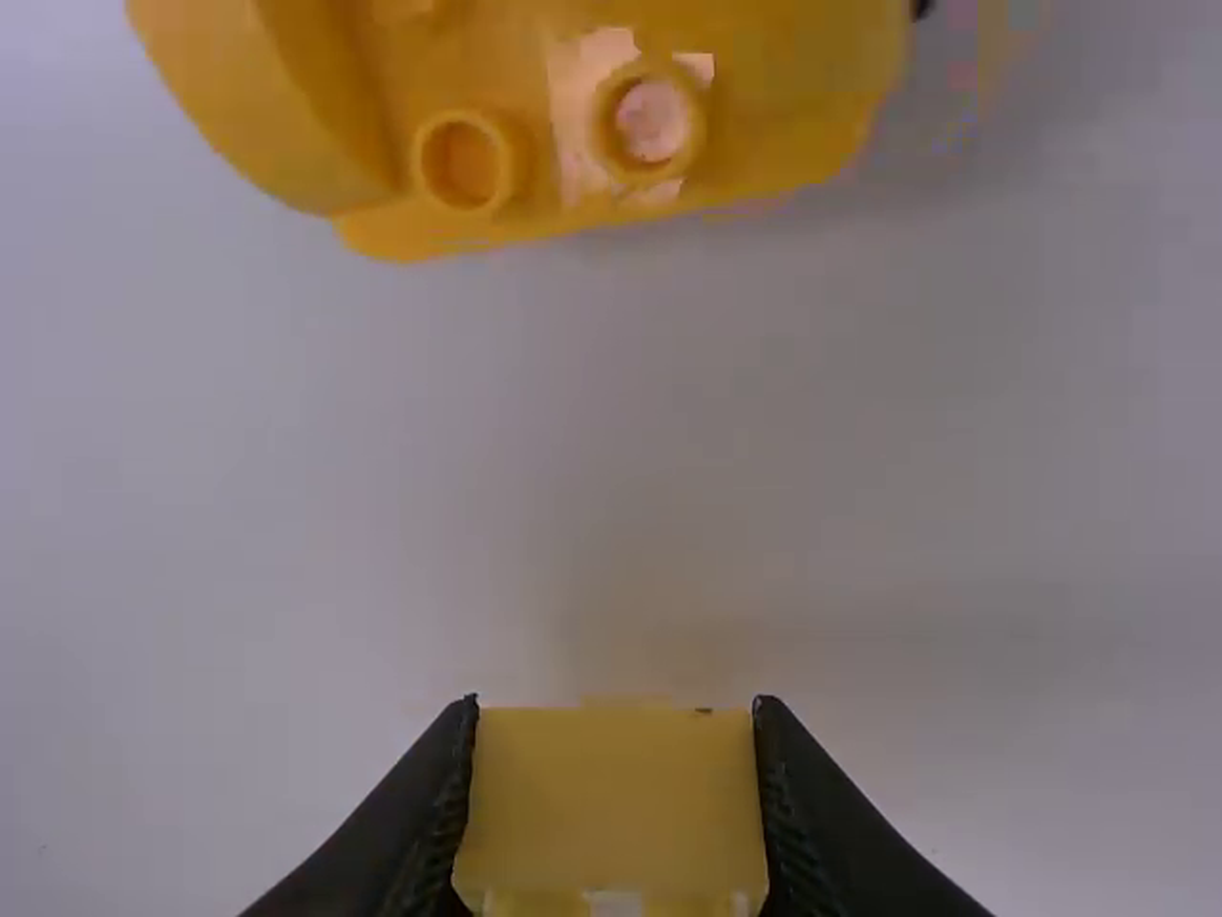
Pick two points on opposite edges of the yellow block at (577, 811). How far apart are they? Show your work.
Actual size ≈ 3.0 cm
Edge pixels: (470, 811), (758, 811)
Size in pixels = 758 − 470 = 288 px
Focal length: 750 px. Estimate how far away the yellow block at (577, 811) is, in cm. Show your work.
Distance = focal length × actual size / size in pixels = 750 × 3.0 / 288 = 7.8 cm
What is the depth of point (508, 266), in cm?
9.1
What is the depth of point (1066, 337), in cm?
8.1
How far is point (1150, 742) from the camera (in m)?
0.105
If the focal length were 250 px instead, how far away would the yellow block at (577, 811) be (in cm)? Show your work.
Distance = focal length × actual size / size in pixels = 250 × 3.0 / 288 = 2.6 cm
